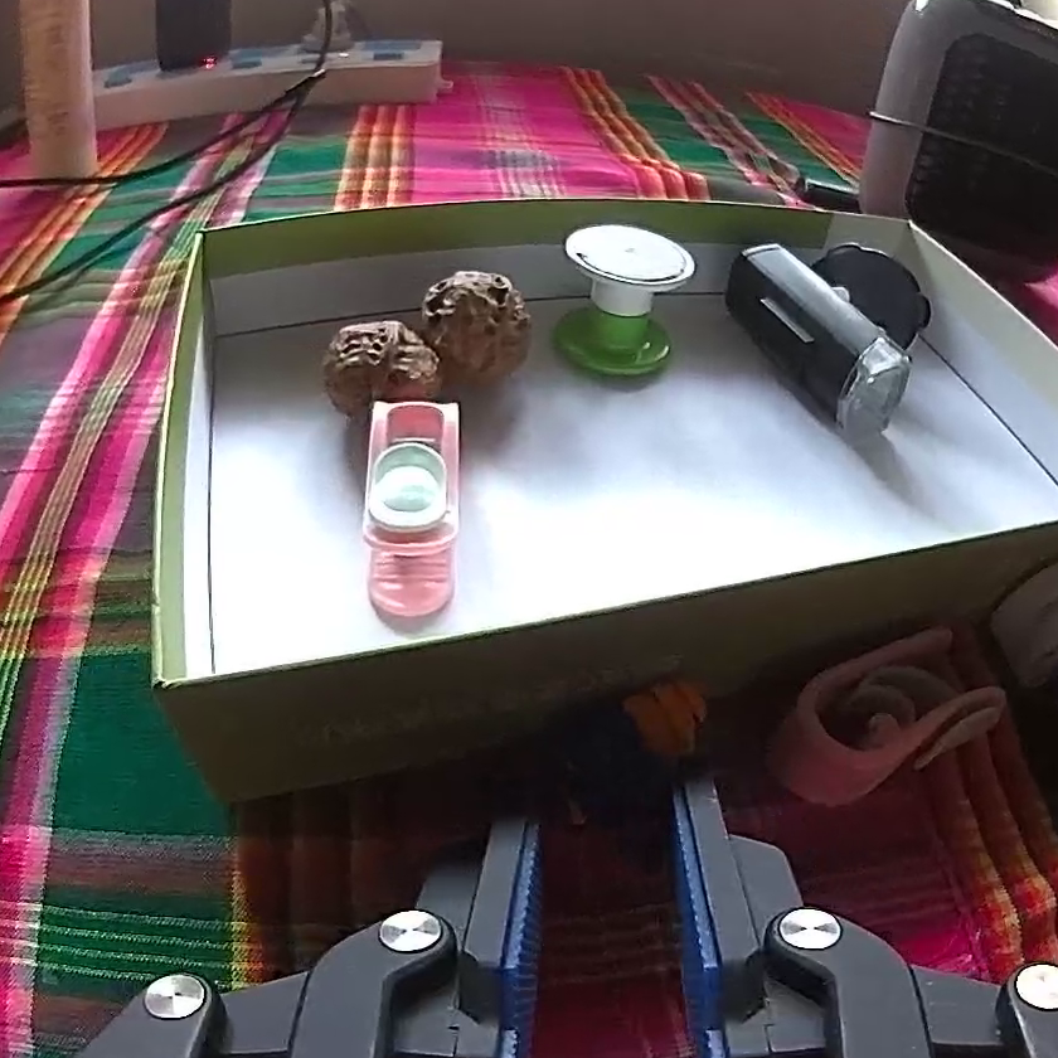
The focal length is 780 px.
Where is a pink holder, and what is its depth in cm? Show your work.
Location: (412, 440)
Endpoints: (365, 508), (458, 511)
Size in the image = sqrt((458 - 365)^2 + (511 - 508)^2) = 93 px
Real size: about 1.7 cm
Distance from the camera = focal length * real size / size in the image = 780 * 1.7 / 93 = 14.3 cm
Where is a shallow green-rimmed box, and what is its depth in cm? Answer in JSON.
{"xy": [678, 525], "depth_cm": 17.5}
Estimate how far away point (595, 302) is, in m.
0.201
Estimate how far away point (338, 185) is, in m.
0.273
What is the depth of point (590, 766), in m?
0.121
